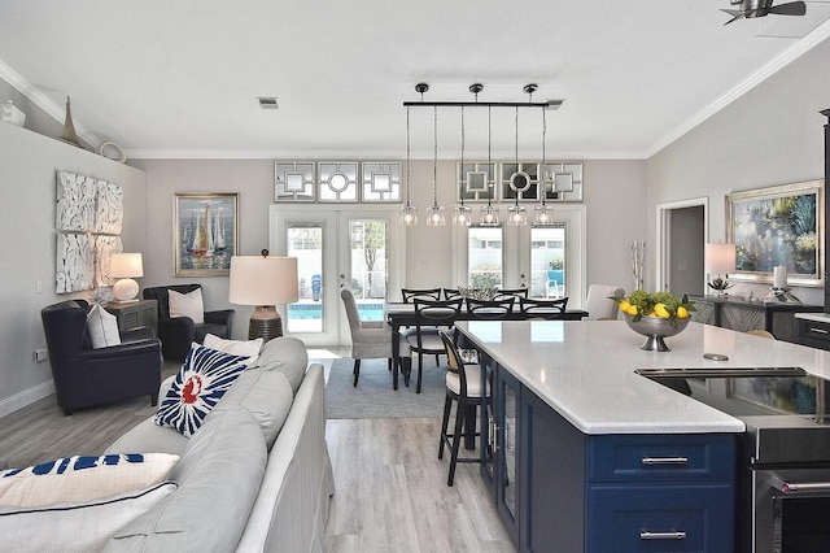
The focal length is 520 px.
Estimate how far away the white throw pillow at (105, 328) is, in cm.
441.4
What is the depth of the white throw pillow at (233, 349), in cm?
284.1
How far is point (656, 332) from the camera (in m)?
2.482
